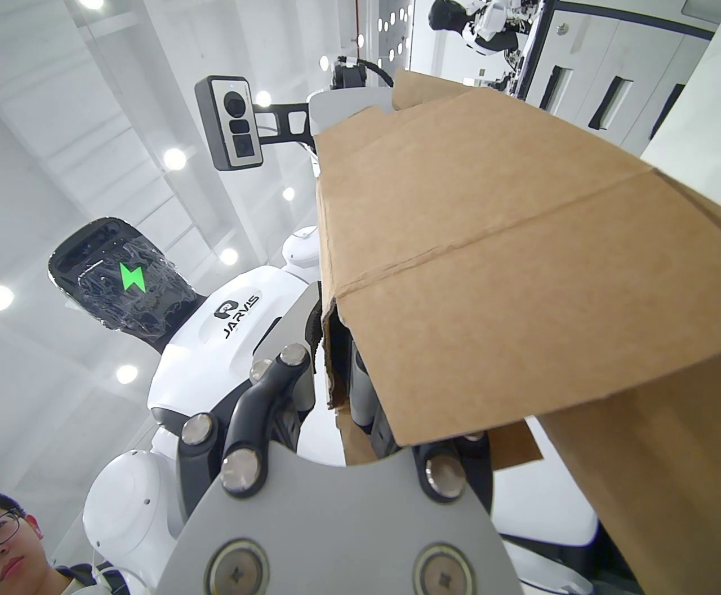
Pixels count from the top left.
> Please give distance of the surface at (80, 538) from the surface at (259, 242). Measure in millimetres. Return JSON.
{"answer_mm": 5098}
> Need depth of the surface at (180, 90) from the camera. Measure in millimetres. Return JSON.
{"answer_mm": 3161}
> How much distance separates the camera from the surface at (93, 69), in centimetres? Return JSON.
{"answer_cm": 238.1}
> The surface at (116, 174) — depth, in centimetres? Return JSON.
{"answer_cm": 283.5}
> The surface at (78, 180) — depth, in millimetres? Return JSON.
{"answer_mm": 2531}
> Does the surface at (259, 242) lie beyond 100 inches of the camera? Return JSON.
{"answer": true}
